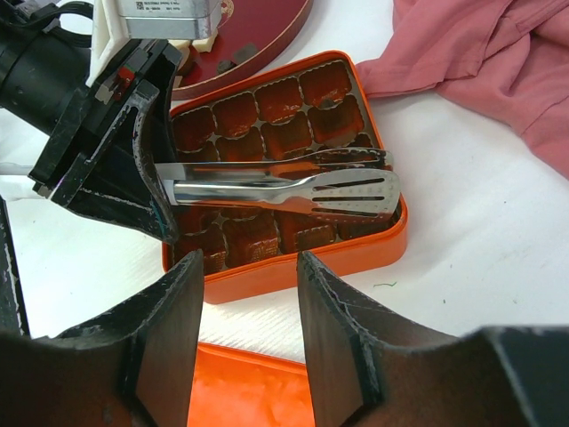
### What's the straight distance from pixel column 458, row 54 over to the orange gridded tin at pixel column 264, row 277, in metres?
It comes to 0.253 m.

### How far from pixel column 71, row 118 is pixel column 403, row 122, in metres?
roughly 0.277 m

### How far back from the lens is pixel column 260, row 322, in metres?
About 0.310 m.

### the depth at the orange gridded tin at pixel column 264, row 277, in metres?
It's about 0.286 m away.

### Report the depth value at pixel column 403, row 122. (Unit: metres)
I'd estimate 0.359 m.

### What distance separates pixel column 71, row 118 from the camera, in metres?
Approximately 0.191 m.

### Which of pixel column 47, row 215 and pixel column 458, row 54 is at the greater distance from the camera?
Pixel column 47, row 215 sits farther back.

